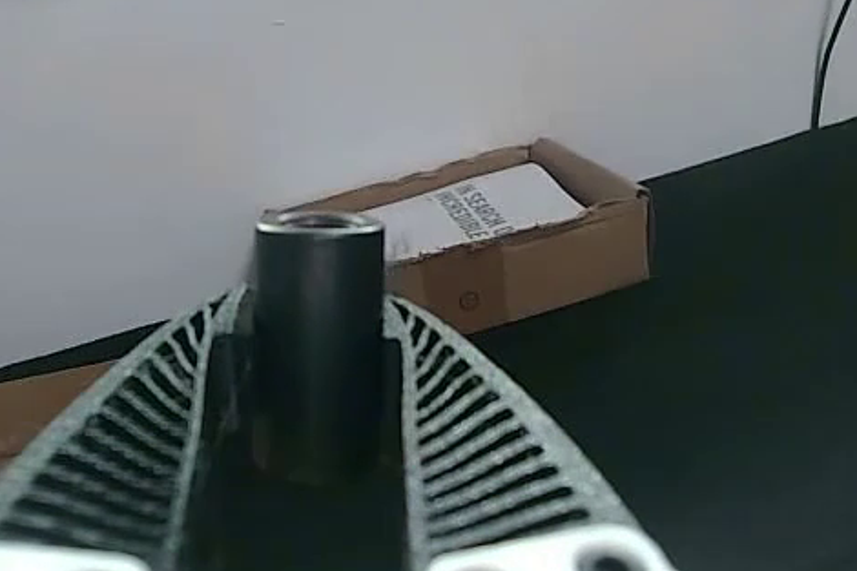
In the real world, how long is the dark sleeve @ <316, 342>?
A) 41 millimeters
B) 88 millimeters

A)

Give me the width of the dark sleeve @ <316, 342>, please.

20 millimeters

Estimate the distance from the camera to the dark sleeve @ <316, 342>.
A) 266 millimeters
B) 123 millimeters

B)

